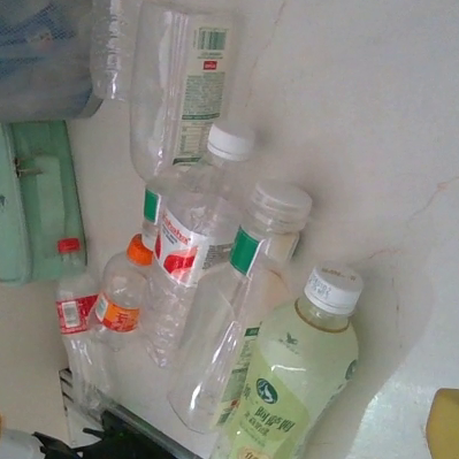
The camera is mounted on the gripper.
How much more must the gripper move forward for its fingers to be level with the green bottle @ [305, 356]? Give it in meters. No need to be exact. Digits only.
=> 0.14
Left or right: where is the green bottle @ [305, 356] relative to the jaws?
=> right
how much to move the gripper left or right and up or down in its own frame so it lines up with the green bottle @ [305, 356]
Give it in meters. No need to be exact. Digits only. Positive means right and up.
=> (0.05, -0.10)
